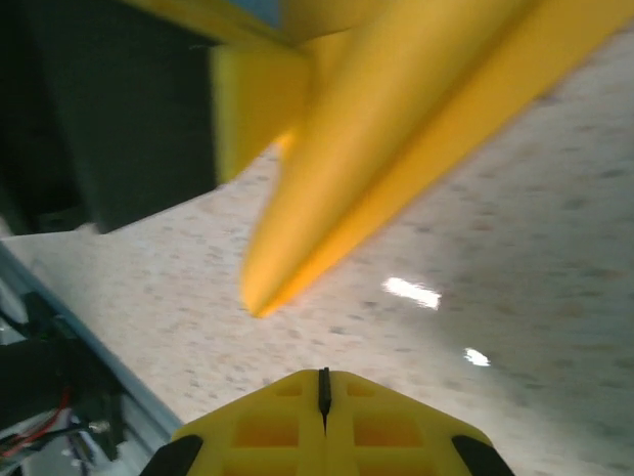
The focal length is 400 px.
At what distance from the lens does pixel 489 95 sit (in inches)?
3.35

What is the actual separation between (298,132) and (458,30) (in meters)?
0.053

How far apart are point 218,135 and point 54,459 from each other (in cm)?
49.0

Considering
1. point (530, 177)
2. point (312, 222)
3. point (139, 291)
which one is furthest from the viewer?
point (139, 291)

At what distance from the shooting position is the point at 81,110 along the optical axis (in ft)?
0.268

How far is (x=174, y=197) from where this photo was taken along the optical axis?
0.103m

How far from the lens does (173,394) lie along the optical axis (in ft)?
0.733

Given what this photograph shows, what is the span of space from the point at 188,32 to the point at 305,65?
0.123ft

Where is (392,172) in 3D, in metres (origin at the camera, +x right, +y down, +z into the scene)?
(0.019, -0.016, 0.101)

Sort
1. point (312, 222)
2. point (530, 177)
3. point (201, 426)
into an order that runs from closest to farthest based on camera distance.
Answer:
point (201, 426) → point (530, 177) → point (312, 222)

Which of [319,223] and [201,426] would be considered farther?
[319,223]

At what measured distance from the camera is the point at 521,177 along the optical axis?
0.087 m

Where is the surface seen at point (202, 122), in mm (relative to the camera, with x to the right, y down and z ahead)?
(-26, -26, 92)

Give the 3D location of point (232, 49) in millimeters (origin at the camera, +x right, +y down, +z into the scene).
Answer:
(-18, -40, 85)

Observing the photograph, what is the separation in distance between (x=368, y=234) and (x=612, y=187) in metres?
0.056

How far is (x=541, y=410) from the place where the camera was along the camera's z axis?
9.2 cm

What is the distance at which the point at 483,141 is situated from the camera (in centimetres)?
9.0

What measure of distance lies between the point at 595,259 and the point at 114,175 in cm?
10.7

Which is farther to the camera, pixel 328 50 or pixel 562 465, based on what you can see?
pixel 328 50

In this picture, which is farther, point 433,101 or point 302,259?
point 302,259

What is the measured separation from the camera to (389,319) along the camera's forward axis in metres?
0.117

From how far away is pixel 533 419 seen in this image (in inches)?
3.68

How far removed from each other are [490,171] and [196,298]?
0.144 m
